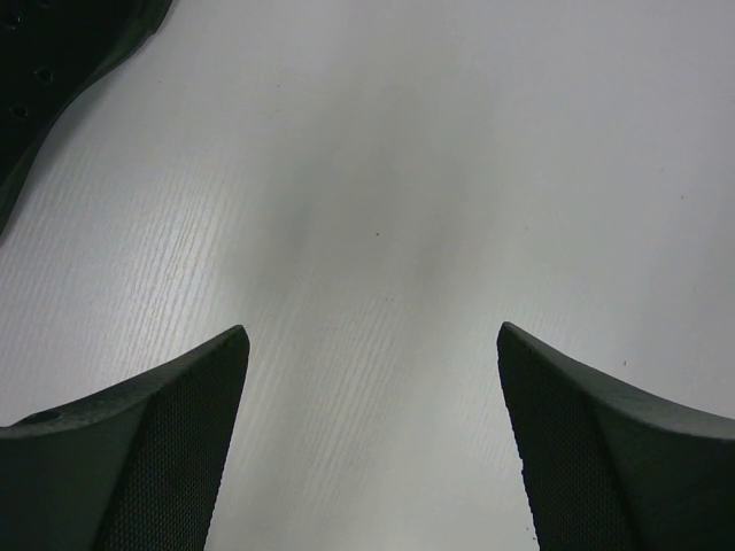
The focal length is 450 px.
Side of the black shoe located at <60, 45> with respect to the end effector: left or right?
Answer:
Left
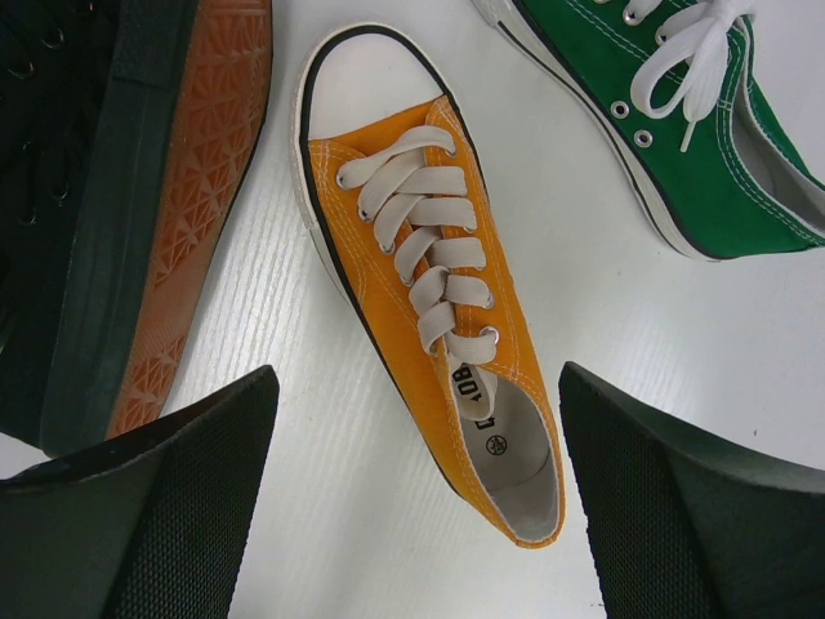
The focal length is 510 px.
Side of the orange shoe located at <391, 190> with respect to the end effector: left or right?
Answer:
Left
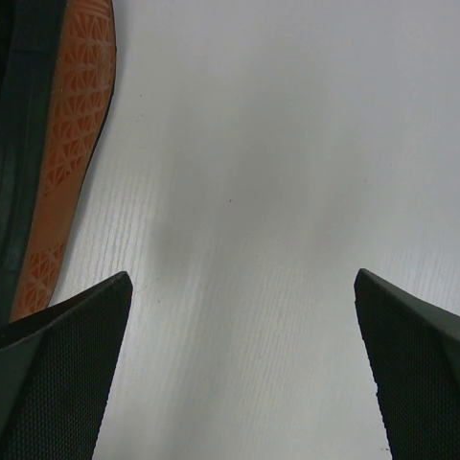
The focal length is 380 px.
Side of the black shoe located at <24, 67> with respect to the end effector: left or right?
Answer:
Left
